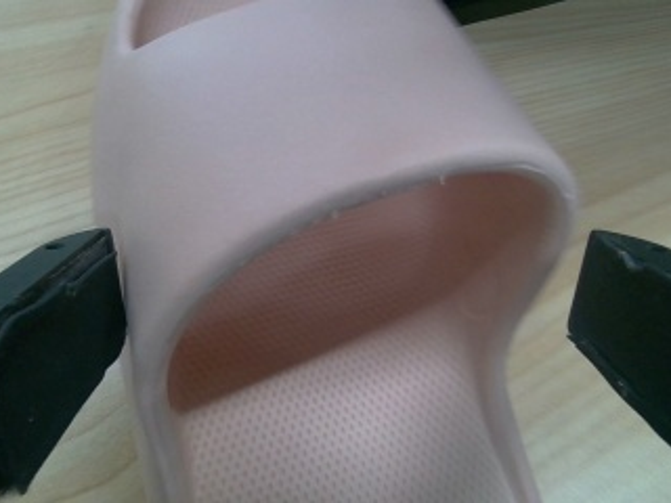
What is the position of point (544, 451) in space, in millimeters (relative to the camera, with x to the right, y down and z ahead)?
(64, 61, 141)

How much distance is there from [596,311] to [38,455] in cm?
9.4

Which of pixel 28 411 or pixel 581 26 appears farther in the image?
pixel 581 26

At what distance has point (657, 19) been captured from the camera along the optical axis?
20.6cm

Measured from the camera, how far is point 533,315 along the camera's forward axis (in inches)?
6.05

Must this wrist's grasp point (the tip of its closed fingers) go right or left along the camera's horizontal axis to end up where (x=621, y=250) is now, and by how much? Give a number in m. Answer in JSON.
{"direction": "right", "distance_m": 0.042}

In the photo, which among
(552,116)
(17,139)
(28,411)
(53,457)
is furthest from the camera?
(552,116)

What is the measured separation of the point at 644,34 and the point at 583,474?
18.4cm

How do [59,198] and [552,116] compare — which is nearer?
[59,198]

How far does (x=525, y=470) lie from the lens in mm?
125

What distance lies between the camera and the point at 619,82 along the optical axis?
0.627 ft

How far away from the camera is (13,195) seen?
134mm

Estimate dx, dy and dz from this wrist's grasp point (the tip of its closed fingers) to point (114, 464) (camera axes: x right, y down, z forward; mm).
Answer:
(-65, 55, 8)

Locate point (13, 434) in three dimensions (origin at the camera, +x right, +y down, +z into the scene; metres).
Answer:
(-0.043, 0.025, 0.059)

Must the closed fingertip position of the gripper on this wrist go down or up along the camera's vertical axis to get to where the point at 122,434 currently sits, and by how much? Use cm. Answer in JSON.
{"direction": "down", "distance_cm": 4.8}

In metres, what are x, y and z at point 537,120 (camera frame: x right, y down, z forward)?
(0.078, -0.050, 0.177)

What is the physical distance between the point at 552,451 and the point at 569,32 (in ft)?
0.545

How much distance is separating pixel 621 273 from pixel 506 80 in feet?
0.416

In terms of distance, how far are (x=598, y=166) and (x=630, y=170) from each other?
0.013 m

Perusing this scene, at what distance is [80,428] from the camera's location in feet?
0.396

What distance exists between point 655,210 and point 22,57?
233 millimetres

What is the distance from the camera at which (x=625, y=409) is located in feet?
0.492

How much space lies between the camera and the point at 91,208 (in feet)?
0.453

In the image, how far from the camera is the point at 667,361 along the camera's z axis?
0.072 meters

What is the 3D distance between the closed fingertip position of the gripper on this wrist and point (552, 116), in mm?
117

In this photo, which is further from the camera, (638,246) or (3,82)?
(3,82)

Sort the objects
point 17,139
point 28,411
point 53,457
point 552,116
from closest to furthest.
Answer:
point 28,411 → point 53,457 → point 17,139 → point 552,116
